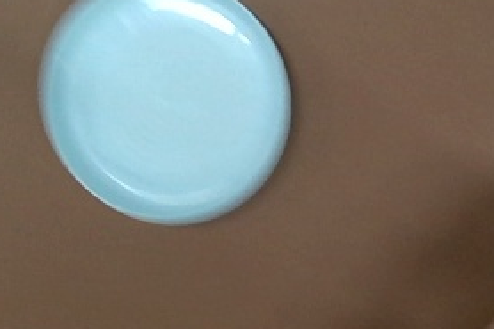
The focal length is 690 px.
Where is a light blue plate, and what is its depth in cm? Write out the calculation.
Pixel: (164, 84)
Edges: (73, 4), (256, 188)
Apparent size = √((256 − 73)² + (188 − 4)²) = 260 px
Real size ≈ 19.3 cm
Depth = focal length × real size ÷ apparent size = 690 × 19.3 ÷ 260 = 51.2 cm
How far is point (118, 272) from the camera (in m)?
0.56
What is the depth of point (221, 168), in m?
0.54
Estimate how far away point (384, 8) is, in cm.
52.9
